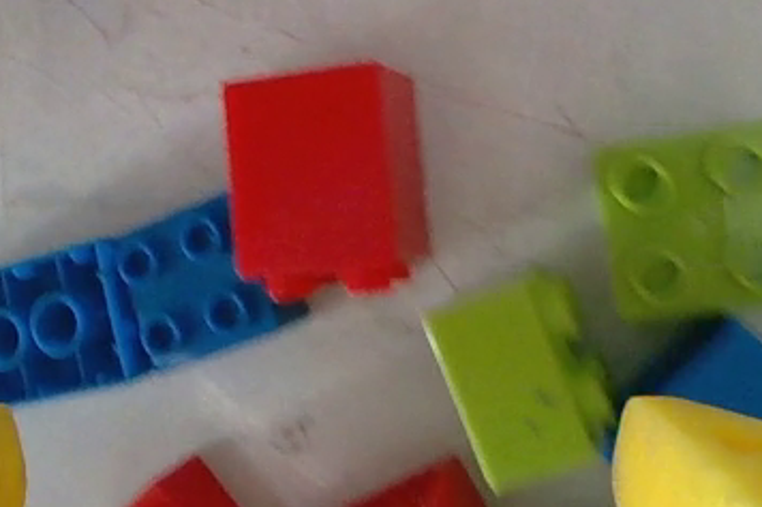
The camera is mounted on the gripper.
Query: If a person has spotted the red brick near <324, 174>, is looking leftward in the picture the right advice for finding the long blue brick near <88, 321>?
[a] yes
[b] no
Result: a
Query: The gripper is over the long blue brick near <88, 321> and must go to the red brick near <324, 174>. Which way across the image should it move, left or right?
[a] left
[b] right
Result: b
